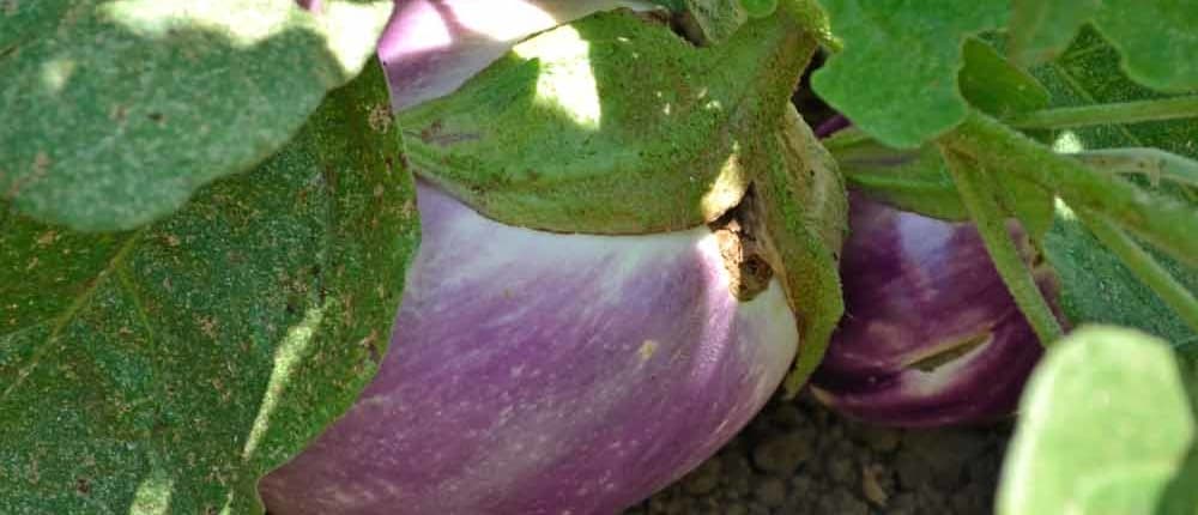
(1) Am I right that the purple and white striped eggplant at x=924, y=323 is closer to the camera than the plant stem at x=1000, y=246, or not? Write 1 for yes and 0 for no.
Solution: 0
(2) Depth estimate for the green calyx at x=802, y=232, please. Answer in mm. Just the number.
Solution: 661
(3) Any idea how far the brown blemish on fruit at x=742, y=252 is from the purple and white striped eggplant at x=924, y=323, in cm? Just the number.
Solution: 10.1
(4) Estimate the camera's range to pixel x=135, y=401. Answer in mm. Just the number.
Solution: 614
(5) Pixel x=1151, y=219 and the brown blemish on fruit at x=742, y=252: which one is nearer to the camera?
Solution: pixel x=1151, y=219
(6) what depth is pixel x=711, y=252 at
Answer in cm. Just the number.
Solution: 64.9
